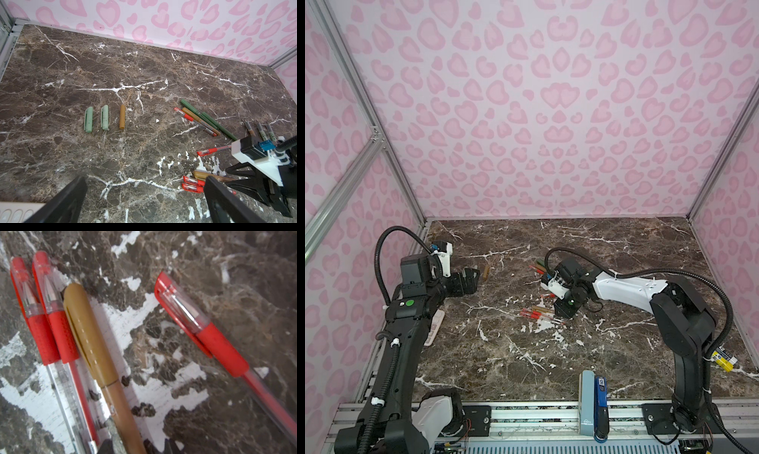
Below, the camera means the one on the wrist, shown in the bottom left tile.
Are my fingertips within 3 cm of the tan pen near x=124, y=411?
yes
